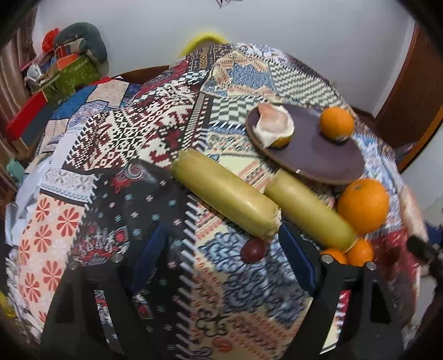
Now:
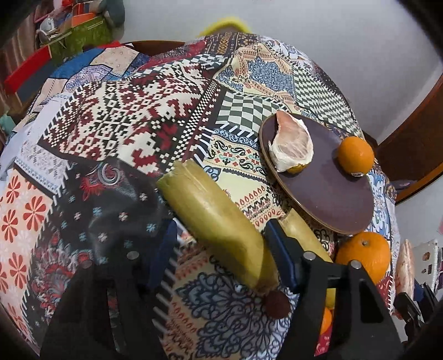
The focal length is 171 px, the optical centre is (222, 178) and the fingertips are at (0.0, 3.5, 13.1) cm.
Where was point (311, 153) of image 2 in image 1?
[292, 128]
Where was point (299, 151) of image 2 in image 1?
[280, 128]
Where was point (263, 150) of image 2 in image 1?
[250, 134]
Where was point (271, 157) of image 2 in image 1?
[257, 138]
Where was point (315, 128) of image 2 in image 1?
[295, 110]
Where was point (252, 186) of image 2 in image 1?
[246, 162]
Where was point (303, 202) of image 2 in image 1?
[294, 167]
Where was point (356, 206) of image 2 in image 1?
[345, 162]
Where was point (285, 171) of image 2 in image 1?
[270, 145]
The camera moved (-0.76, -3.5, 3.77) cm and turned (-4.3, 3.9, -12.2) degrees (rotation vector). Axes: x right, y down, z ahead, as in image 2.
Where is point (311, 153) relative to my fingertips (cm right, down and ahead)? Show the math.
In image 1: (292, 128)
Lens distortion: large, but it has little effect on this depth
Without the rotation = (292, 128) rotated by (4.3, -3.9, 12.2) degrees = (290, 130)
Shift in y = 130 - 153 = -23 px
Pixels from centre = 130 - 178 = -48 px
Depth = (focal length * move down - pixels from centre * move ahead) / shift = (171 * (-3.5) - (-48) * 3.77) / (-23) = (-598.5 - (-180.96)) / (-23) = -417.54 / (-23) = 18.2 cm
Right of the camera: about 10.8 cm
Down from the camera: about -3.0 cm
Offset = (right, down, depth) - fingertips = (10.8, -3.0, 18.2) - (0.0, 3.5, 13.1) = (10.8, -6.5, 5.1) cm
Between the fingers? no
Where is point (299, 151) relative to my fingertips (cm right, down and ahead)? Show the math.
In image 1: (280, 128)
Lens distortion: small
Without the rotation = (280, 128) rotated by (4.3, -3.9, 12.2) degrees = (279, 127)
Shift in y = 127 - 151 = -24 px
Pixels from centre = 127 - 178 = -51 px
Depth = (focal length * move down - pixels from centre * move ahead) / shift = (171 * (-3.5) - (-51) * 3.77) / (-24) = (-598.5 - (-192.27)) / (-24) = -406.23 / (-24) = 16.9 cm
Right of the camera: about 8.3 cm
Down from the camera: about -2.9 cm
Offset = (right, down, depth) - fingertips = (8.3, -2.9, 16.9) - (0.0, 3.5, 13.1) = (8.3, -6.4, 3.8) cm
Between the fingers? no
